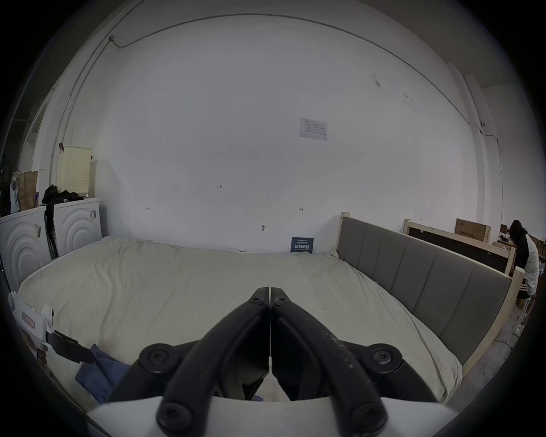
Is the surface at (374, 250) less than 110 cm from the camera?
yes
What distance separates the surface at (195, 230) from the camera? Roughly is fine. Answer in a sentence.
The camera is 114 cm from the surface at (195, 230).
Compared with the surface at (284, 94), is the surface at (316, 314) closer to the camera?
yes
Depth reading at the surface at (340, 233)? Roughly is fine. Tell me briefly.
Looks like 114 cm.
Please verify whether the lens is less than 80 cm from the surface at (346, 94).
no
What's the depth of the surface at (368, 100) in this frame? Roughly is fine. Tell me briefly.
Approximately 108 cm.
